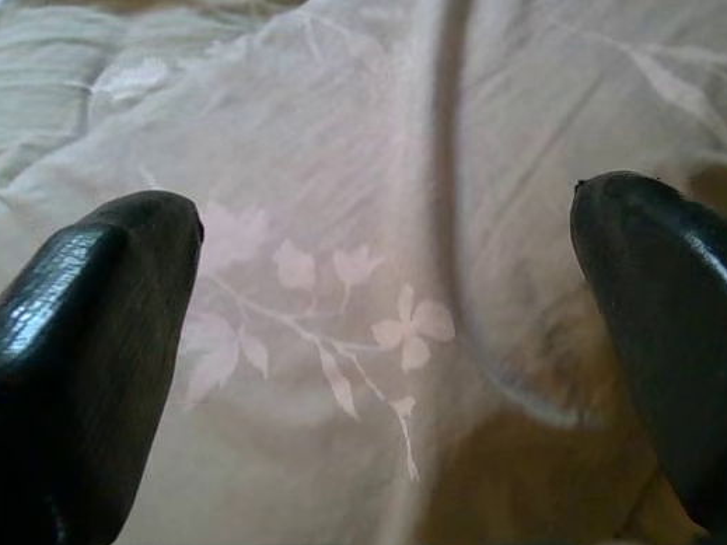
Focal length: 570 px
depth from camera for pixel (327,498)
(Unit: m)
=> Around 0.206 metres.
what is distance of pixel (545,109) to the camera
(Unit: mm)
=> It's 300 millimetres away.
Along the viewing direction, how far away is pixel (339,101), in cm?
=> 33.2 centimetres from the camera.
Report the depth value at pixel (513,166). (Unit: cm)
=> 28.0 centimetres from the camera.
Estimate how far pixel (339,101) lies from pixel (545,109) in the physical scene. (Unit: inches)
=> Close to 4.6 inches.
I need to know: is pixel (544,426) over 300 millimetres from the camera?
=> No.
